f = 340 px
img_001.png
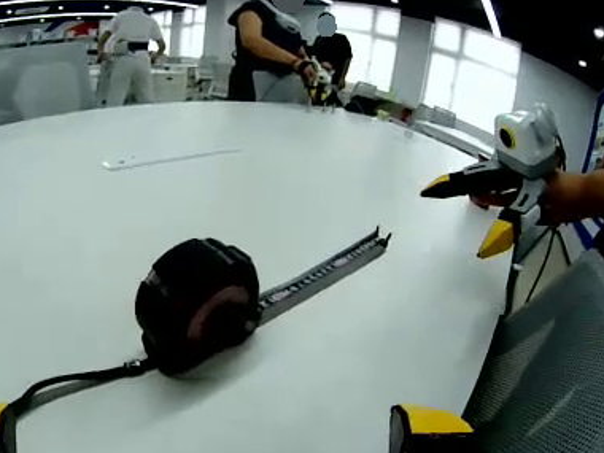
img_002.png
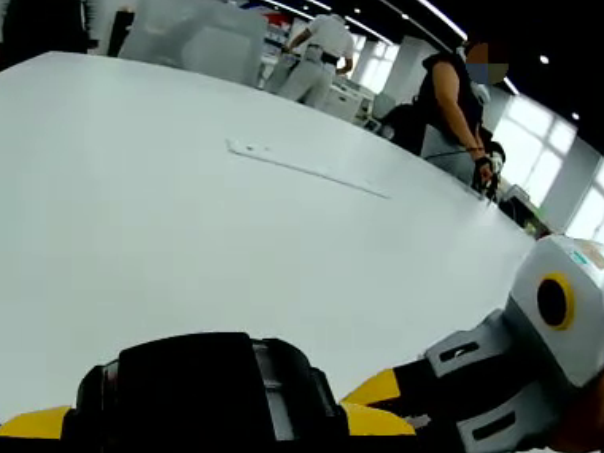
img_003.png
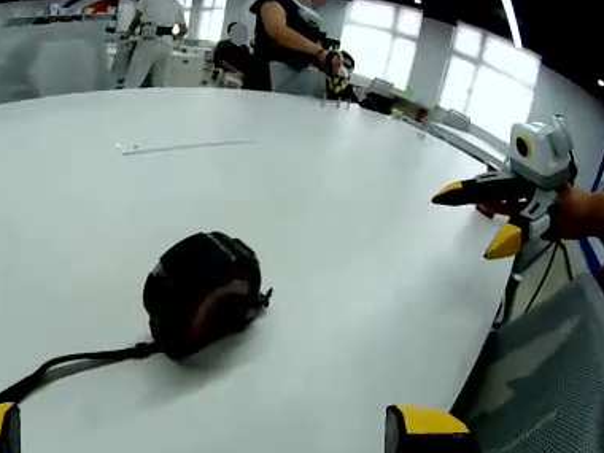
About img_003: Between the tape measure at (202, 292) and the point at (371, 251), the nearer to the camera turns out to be the tape measure at (202, 292).
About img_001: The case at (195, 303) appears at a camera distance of 0.18 metres.
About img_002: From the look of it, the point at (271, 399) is 0.07 metres from the camera.
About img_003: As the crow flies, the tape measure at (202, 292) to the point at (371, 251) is 0.30 metres.
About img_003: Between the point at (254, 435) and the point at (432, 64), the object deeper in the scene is the point at (432, 64).
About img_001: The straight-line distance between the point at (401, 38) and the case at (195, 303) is 6.50 metres.
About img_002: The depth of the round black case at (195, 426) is 0.06 metres.
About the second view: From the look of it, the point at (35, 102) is 0.36 metres from the camera.
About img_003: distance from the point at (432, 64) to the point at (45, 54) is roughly 5.93 metres
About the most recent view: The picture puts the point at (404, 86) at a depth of 5.64 metres.
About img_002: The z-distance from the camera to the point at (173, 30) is 0.91 metres.
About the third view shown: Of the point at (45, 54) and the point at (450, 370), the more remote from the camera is the point at (45, 54).
